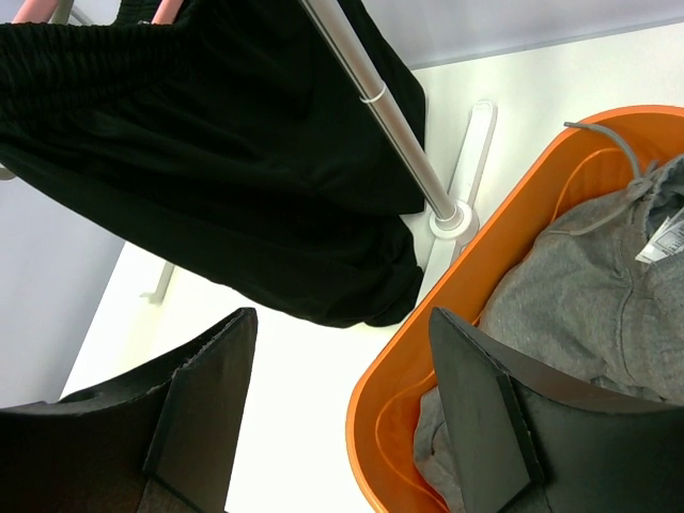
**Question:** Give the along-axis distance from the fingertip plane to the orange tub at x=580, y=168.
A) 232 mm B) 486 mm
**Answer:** A

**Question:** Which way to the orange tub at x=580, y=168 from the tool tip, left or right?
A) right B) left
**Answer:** A

